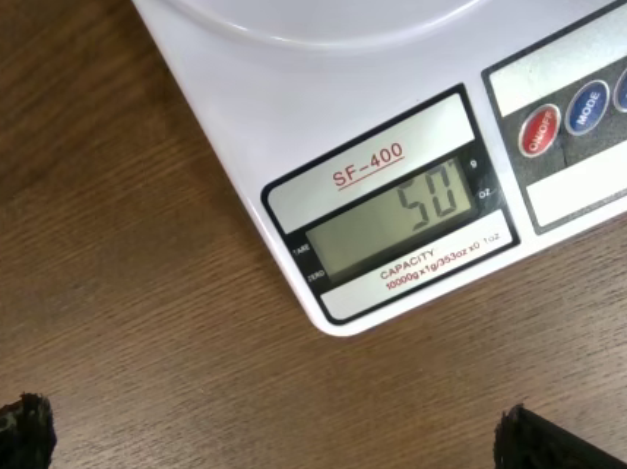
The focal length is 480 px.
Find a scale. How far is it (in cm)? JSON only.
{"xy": [439, 130], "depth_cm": 14.2}
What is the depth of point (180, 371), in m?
0.193
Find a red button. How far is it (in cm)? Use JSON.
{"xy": [542, 121], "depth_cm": 14.1}
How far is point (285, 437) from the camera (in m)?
0.198
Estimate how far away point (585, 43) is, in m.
0.133
